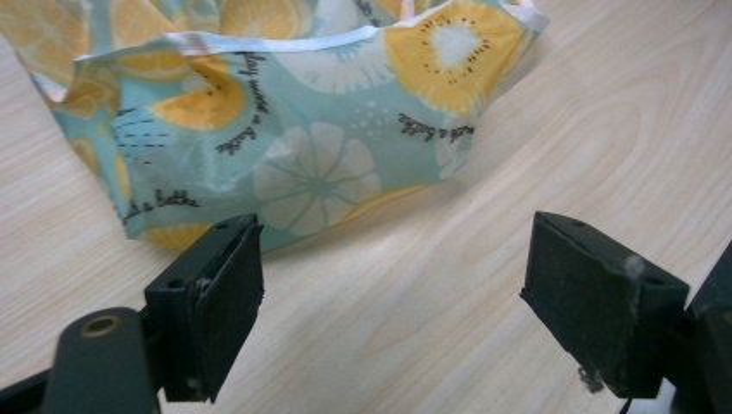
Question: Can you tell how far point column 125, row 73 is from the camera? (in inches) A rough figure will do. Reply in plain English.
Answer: The distance from the camera to point column 125, row 73 is 5 inches.

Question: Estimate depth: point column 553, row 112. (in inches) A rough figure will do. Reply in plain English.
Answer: The z-distance from the camera to point column 553, row 112 is 7 inches.

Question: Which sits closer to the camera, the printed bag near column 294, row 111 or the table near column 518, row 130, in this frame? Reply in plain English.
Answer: Between the printed bag near column 294, row 111 and the table near column 518, row 130, the one closer to the camera is the printed bag.

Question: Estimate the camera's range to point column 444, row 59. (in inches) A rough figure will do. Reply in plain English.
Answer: Along the camera's viewing axis, point column 444, row 59 is 5 inches out.

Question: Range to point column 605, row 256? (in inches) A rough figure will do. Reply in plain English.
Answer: From where the picture was taken, point column 605, row 256 is about 3 inches away.

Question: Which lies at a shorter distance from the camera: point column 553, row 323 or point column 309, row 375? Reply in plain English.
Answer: Between point column 553, row 323 and point column 309, row 375, the one more in the foreground is point column 553, row 323.

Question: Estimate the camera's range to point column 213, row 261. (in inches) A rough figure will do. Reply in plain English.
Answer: The z-distance from the camera to point column 213, row 261 is 3 inches.

